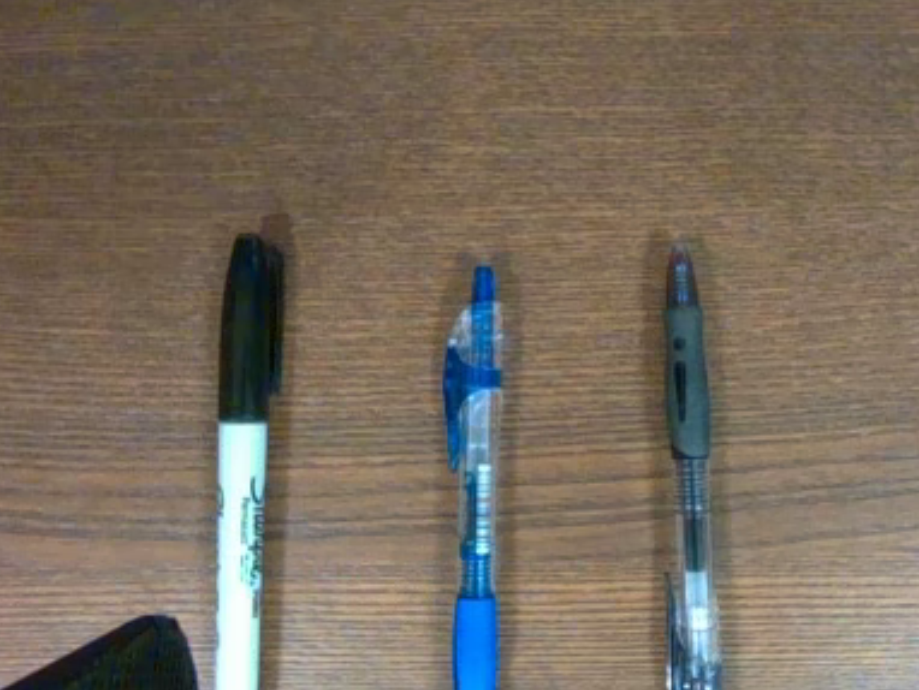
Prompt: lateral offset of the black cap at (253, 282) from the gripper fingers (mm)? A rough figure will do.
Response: Left by 86 mm

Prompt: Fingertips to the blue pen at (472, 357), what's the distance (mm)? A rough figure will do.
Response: 123 mm

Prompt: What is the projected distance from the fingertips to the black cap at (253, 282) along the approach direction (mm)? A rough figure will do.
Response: 127 mm

